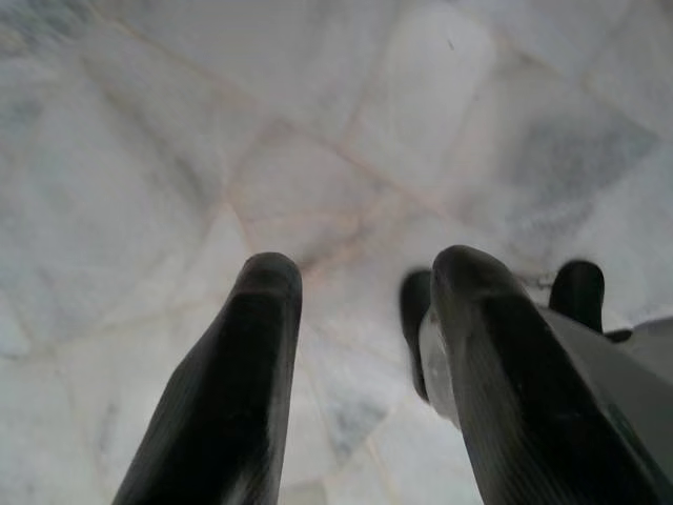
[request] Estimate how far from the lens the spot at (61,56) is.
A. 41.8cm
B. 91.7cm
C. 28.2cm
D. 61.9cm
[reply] D
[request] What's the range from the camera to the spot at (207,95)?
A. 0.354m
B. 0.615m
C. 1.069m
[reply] B
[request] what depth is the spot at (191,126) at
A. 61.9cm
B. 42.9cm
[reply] A
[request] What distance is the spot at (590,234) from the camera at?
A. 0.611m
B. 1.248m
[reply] A
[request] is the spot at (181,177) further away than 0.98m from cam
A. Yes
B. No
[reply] B
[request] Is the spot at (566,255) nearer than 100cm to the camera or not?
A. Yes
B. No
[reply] A
